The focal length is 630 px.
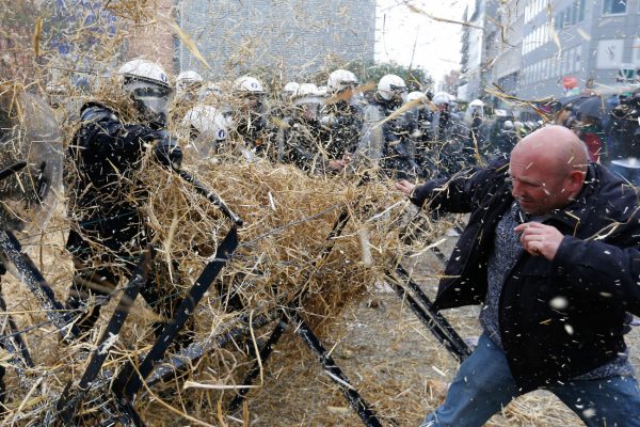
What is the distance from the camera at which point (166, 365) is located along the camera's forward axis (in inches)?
102

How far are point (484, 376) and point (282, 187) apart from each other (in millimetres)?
1478

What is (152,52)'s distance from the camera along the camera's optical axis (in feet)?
12.8

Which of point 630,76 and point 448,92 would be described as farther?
point 448,92

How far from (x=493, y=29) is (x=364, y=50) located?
124cm

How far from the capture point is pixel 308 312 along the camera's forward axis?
3.05m

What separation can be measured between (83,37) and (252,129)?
145 centimetres

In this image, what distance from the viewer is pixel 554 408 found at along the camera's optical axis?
3643 millimetres

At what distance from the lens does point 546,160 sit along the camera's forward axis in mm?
2270

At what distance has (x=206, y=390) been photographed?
283cm

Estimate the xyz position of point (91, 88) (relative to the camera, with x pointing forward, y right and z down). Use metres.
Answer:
(3.60, -1.31, -0.72)

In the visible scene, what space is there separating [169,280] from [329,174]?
120 cm

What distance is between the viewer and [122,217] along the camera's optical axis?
334 centimetres

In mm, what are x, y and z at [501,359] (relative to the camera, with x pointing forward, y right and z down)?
(2492, 719, 575)

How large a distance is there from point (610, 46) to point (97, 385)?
507cm

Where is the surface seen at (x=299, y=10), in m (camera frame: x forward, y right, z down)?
(5.05, -0.17, -1.63)

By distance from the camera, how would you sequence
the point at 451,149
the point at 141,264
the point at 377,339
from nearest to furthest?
the point at 141,264 < the point at 377,339 < the point at 451,149

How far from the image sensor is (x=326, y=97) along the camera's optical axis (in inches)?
227

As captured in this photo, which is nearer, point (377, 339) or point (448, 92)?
point (377, 339)

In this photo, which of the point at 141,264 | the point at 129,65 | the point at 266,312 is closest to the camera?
the point at 141,264

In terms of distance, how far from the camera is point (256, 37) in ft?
15.6

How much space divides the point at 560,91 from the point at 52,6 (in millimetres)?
7199

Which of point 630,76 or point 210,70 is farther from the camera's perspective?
point 630,76
